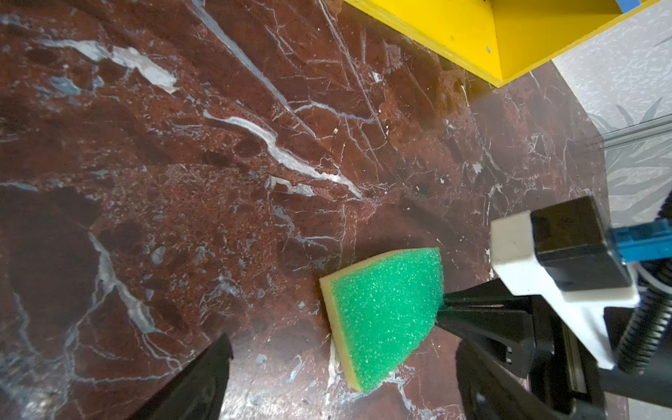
<question>Depth to the point at (456, 278), please. (in centimetres)</question>
<answer>26.4 cm</answer>
<question>Along the viewing direction, how far away is the point at (134, 364) in centimetres?</question>
<answer>12.6 cm</answer>
<question>How long would a straight line from the point at (499, 194) to the point at (559, 334) be in centimetres?</question>
<answer>21.1 cm</answer>
<question>Let me know whether the point at (442, 307) is farther from the camera than 28 cm.</question>
<answer>no</answer>
